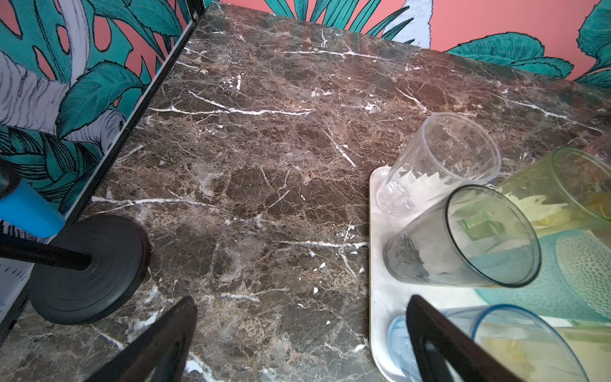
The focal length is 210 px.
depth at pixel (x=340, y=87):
45.2 cm
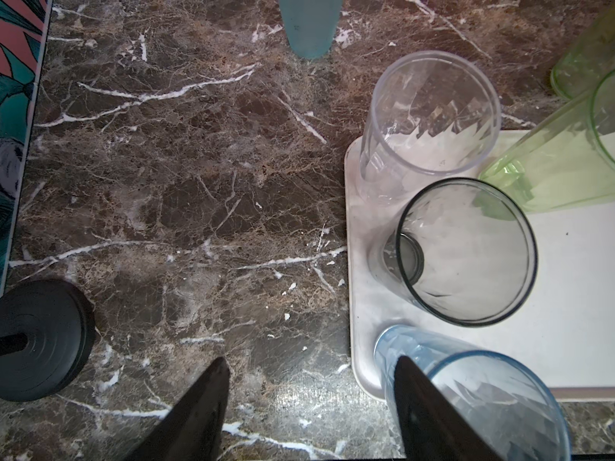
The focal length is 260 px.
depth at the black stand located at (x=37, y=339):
26.7 cm
